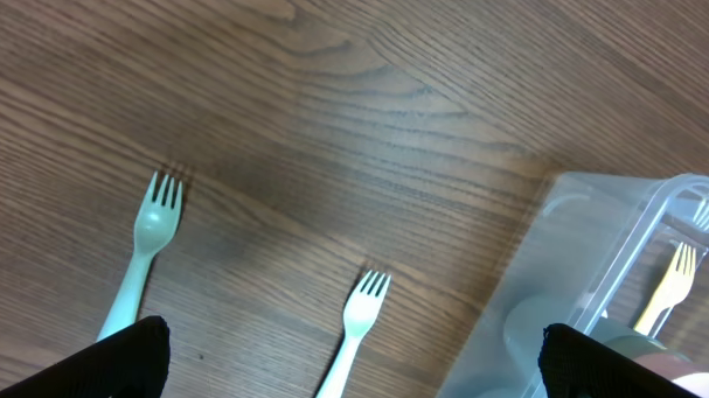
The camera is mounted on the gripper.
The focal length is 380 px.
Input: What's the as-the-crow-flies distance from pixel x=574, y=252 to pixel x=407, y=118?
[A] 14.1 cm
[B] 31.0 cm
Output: [A] 14.1 cm
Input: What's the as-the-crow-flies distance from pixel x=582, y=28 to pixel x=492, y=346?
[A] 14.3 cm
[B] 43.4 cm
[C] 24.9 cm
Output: [C] 24.9 cm
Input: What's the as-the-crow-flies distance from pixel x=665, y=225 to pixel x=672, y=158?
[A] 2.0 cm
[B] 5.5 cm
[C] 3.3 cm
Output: [B] 5.5 cm
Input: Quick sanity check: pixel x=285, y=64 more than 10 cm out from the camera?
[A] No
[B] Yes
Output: [B] Yes
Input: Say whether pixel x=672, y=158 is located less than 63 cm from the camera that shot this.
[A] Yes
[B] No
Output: [A] Yes
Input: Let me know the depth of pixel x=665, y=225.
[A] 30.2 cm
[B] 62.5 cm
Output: [A] 30.2 cm
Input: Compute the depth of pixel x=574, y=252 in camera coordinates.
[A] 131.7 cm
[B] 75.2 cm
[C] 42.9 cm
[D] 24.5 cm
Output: [D] 24.5 cm
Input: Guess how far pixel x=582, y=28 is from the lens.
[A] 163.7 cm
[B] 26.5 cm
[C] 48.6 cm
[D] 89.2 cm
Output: [B] 26.5 cm
